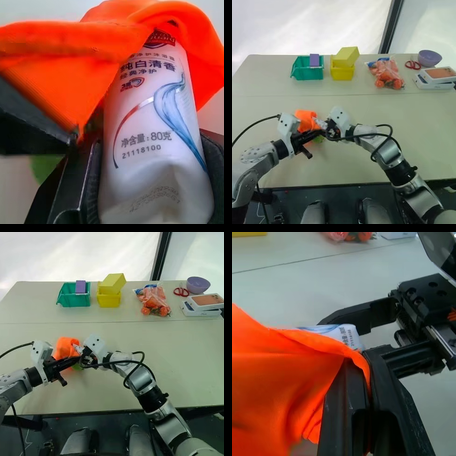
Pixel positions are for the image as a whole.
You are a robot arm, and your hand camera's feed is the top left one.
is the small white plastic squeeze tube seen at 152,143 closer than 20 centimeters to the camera Yes
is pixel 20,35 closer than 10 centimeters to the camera Yes
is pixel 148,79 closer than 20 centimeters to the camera Yes
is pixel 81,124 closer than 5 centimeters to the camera No
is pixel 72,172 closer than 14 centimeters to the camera Yes
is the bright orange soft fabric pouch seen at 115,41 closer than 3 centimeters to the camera No
